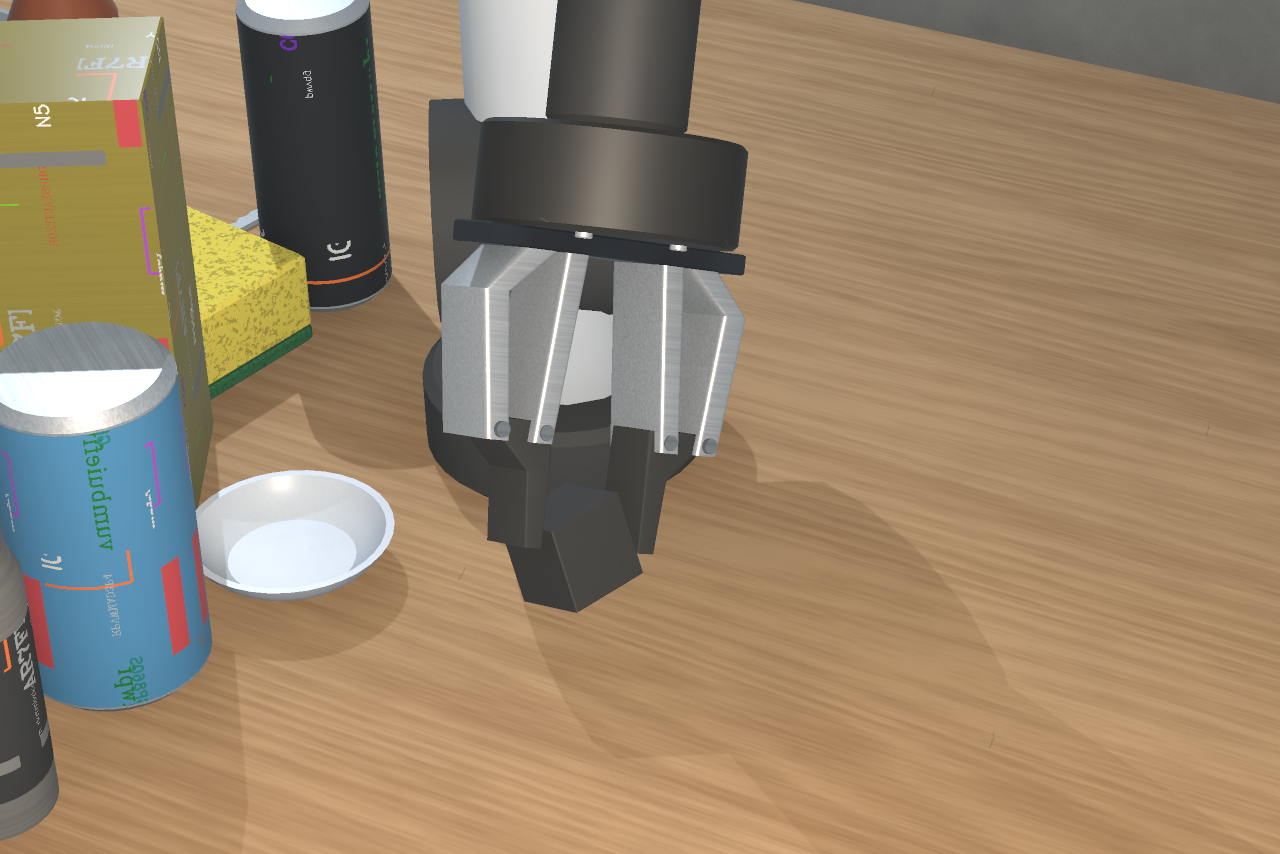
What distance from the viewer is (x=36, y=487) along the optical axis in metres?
1.013

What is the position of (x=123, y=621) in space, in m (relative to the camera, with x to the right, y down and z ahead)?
(-0.174, 0.065, 1.043)

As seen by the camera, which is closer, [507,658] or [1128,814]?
[1128,814]

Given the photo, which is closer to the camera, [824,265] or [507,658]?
[507,658]

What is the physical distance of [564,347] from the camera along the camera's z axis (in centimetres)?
85.2

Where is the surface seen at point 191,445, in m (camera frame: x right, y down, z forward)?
(-0.167, 0.007, 1.154)

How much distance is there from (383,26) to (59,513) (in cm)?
53.6

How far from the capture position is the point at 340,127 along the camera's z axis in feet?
4.048

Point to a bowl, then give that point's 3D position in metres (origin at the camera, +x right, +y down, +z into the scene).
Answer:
(292, 534), at (-0.128, 0.040, 1.145)

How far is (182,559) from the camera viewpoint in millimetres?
1050

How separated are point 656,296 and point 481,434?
70 mm

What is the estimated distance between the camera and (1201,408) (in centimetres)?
120.6

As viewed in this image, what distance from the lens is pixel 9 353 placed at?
1.033m

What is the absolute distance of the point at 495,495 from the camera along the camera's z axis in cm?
86.3

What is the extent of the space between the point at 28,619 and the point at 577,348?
24.8cm

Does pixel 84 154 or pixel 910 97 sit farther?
pixel 910 97

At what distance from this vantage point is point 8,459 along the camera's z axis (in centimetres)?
101.3

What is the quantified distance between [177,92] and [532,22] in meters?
0.401

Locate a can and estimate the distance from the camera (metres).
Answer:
[102, 514], 1.018 metres
